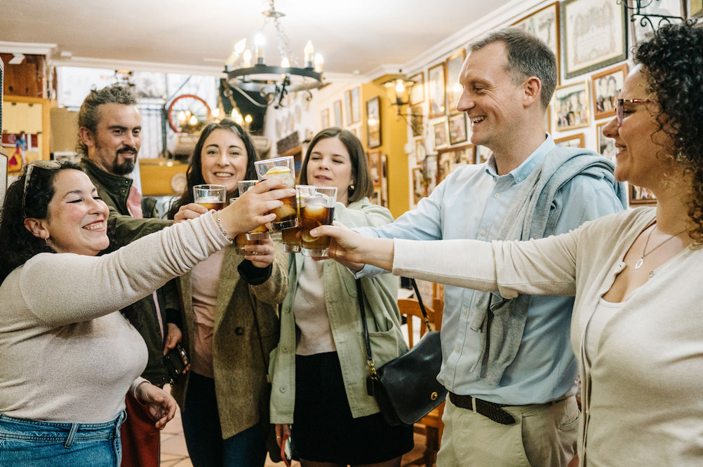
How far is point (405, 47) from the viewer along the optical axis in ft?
20.7

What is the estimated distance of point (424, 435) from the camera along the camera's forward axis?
3.91 meters

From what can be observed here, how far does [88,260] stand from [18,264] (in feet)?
0.78

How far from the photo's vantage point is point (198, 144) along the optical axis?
2.29m

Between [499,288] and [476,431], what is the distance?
43cm

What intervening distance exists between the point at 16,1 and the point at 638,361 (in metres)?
5.29

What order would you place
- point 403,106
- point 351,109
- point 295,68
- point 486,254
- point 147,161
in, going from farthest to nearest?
point 147,161
point 351,109
point 403,106
point 295,68
point 486,254

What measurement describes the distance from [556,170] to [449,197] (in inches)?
17.1

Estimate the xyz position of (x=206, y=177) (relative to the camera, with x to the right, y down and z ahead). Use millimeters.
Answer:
(-558, -215, 2225)

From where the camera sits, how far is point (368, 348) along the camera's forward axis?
1943 millimetres

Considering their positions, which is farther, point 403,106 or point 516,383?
point 403,106

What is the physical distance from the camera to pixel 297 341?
203 centimetres

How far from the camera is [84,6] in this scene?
4900mm

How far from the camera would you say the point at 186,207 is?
175cm

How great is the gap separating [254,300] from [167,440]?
9.03 ft

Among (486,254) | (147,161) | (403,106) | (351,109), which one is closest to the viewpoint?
(486,254)

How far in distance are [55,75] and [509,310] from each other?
7.61 meters

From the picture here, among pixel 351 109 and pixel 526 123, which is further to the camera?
pixel 351 109

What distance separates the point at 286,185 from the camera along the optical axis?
1491 mm

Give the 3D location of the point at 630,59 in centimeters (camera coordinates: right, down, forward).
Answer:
(189, -118, 380)

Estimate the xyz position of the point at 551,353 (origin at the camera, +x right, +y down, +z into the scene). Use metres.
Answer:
(0.54, 0.32, 1.50)

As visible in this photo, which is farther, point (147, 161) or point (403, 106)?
point (147, 161)

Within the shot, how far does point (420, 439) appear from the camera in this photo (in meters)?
3.93
